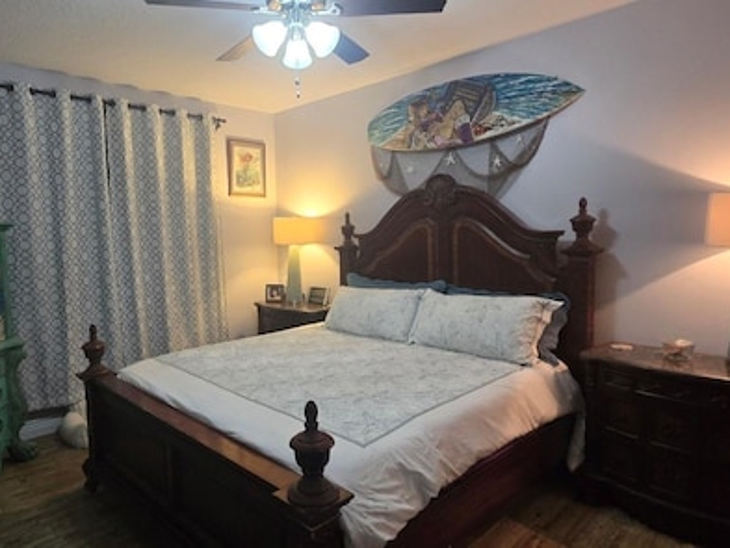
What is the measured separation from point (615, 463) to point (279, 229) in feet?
8.92

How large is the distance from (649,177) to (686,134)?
0.24 metres

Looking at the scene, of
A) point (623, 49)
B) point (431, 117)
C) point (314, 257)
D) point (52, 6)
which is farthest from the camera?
point (314, 257)

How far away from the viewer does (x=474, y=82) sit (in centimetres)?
326

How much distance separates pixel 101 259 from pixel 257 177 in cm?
156

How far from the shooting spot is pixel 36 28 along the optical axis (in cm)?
248

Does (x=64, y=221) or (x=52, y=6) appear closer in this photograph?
(x=52, y=6)

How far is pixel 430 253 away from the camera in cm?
342

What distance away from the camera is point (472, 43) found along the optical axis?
10.2ft

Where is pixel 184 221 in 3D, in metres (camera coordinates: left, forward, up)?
(1.42, 3.83, 0.41)

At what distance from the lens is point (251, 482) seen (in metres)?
1.59

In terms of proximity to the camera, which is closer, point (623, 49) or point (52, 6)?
point (52, 6)

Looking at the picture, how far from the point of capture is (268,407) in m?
1.93

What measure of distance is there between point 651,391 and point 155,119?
345cm

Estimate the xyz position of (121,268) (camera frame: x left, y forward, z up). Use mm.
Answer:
(1782, 3512, 40)

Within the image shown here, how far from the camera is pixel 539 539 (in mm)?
2277

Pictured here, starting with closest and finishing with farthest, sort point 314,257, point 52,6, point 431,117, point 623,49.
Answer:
point 52,6 → point 623,49 → point 431,117 → point 314,257

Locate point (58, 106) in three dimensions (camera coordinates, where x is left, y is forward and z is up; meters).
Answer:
(2.02, 3.12, 1.10)

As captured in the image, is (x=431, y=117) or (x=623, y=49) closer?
(x=623, y=49)

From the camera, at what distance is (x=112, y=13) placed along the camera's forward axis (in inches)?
92.9

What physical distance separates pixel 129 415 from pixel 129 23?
6.41 feet

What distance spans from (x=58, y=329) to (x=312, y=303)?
189cm

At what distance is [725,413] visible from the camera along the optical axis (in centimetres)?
222
